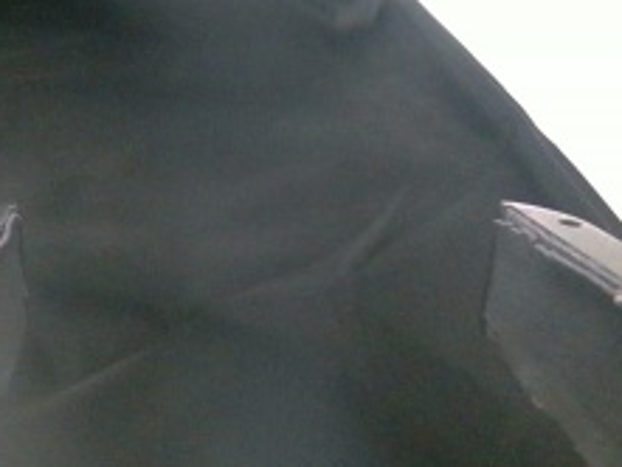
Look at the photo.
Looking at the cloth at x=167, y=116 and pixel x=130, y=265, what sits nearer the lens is pixel x=130, y=265.
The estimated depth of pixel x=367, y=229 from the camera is 14 centimetres.
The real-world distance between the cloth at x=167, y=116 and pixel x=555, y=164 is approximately 10 centimetres.
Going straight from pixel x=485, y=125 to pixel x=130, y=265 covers 9 centimetres.
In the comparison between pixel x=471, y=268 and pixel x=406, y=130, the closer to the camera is pixel x=471, y=268.
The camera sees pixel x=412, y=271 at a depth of 13 centimetres.
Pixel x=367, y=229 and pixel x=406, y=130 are 3 centimetres apart.
